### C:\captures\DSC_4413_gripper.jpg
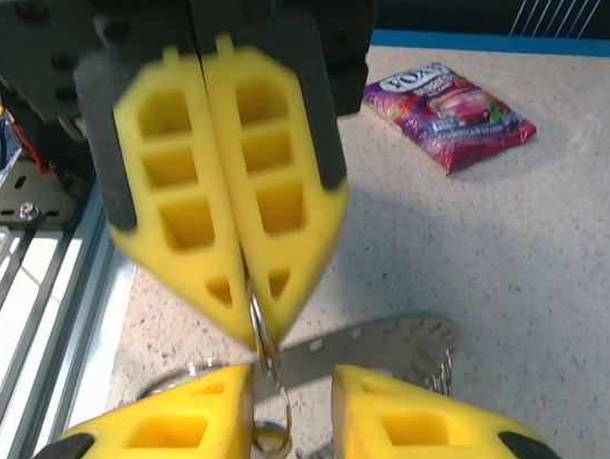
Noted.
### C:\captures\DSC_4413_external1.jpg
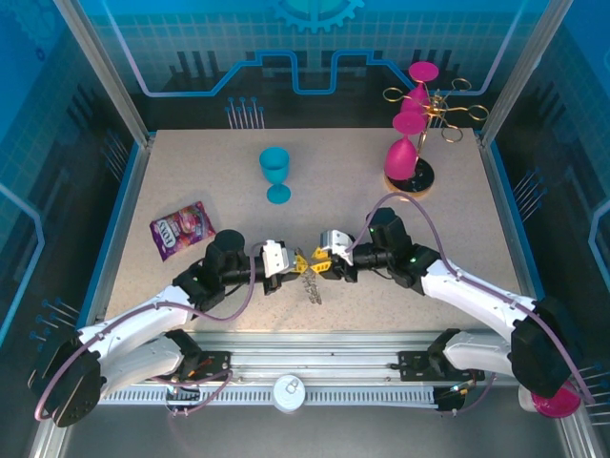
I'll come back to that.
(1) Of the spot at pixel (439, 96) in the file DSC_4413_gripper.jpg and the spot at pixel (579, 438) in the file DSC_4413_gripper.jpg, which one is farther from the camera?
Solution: spot at pixel (439, 96) in the file DSC_4413_gripper.jpg
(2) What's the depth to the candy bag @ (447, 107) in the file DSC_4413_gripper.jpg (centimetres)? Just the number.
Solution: 45.8
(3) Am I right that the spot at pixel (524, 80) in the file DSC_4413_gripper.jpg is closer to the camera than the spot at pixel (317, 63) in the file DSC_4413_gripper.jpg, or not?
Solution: No.
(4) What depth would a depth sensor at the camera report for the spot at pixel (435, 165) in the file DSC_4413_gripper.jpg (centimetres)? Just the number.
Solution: 44.2
